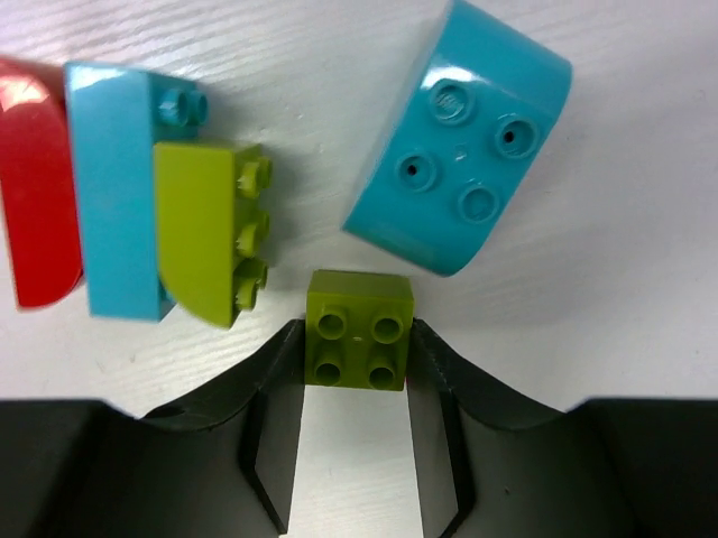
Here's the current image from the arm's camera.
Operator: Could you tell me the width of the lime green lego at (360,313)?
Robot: Roughly 30 mm.
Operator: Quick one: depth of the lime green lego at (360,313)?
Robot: It's about 128 mm away.
